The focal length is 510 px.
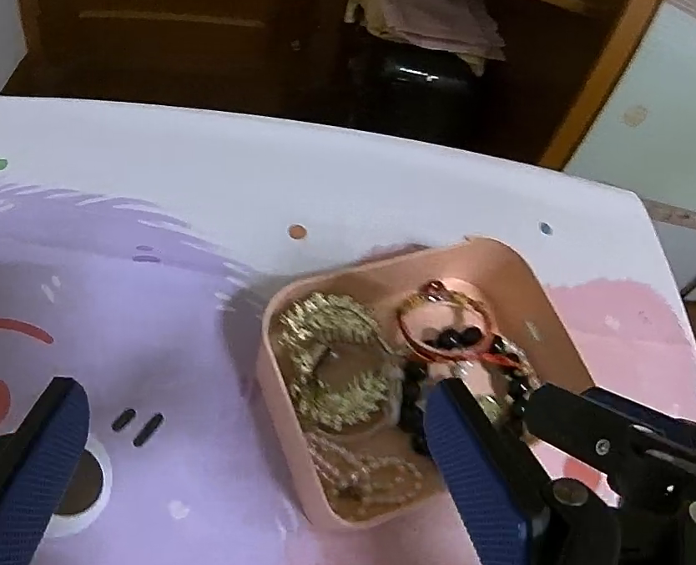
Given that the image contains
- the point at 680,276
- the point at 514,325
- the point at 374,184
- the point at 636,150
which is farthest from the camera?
the point at 680,276

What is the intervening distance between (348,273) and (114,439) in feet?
0.505

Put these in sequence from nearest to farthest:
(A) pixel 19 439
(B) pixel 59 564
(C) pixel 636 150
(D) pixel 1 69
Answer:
1. (A) pixel 19 439
2. (B) pixel 59 564
3. (C) pixel 636 150
4. (D) pixel 1 69

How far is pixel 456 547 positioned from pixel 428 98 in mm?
946

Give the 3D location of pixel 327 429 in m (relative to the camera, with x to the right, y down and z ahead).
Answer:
(-0.009, 0.076, 0.259)

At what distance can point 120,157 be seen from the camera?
341 mm

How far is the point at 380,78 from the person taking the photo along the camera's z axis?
3.291ft

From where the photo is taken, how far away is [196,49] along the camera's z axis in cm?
132.4

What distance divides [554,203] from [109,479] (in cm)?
40.4

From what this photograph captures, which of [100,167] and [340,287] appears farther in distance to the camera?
[100,167]

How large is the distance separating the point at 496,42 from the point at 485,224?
2.518ft

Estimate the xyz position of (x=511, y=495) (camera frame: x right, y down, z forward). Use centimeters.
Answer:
(2.9, 3.6, 7.9)

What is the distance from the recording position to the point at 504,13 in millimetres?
969

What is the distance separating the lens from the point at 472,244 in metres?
0.318

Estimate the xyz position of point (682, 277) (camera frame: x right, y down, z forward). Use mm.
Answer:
(1007, 2, 1299)

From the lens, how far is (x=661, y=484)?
96 millimetres

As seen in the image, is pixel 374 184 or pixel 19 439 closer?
pixel 19 439

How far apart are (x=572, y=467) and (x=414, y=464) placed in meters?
0.116

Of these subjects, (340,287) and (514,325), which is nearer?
(340,287)

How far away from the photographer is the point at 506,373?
31.0 cm

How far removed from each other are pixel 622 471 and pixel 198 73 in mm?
1530

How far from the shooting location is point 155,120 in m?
0.368

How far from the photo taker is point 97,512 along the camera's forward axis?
218 millimetres
